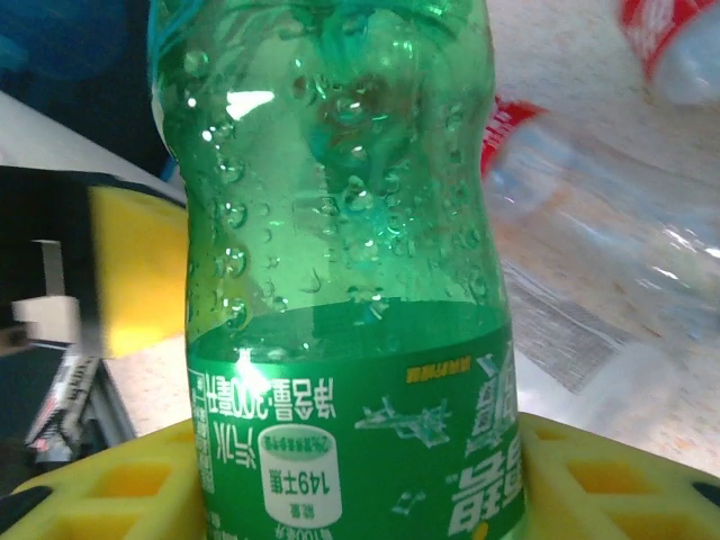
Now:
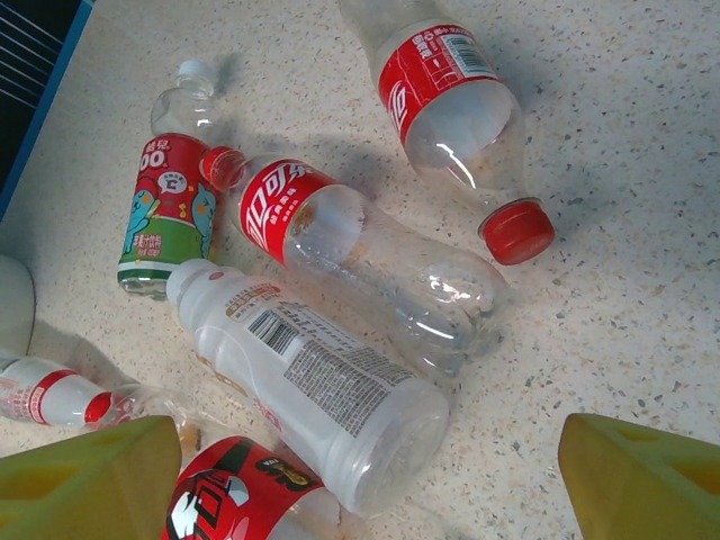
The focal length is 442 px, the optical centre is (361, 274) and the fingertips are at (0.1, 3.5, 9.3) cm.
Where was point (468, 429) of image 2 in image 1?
[700, 406]
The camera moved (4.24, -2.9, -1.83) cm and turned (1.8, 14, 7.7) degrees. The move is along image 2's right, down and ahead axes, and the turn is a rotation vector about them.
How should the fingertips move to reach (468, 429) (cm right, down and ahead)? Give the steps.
Match in image 1: (700, 406)
Lens distortion: small
Corrected for the turn = (700, 406) rotated by (-1.8, -14, -7.7) degrees = (568, 368)
Parallax in x = 568 − 468 = 100 px
Pixels from centre = 568 − 361 = 207 px
Depth = (focal length × move right − pixels from centre × move ahead) ÷ parallax = (442 × 4.24 − 207 × (-1.83)) ÷ 100 = (1874.08 − (-378.81)) ÷ 100 = 2252.89 ÷ 100 = 22.5 cm
Right of the camera = (x − centre x) × depth ÷ focal length = (468 − 361) × 22.5 ÷ 442 = 5.4 cm
Down from the camera = (y − centre y) × depth ÷ focal length = (429 − 274) × 22.5 ÷ 442 = 7.9 cm
From the fingertips = (right, down, depth) − fingertips = (5.4, 7.9, 22.5) − (0.1, 3.5, 9.3) = (5.3, 4.4, 13.2) cm
Between the fingers? no
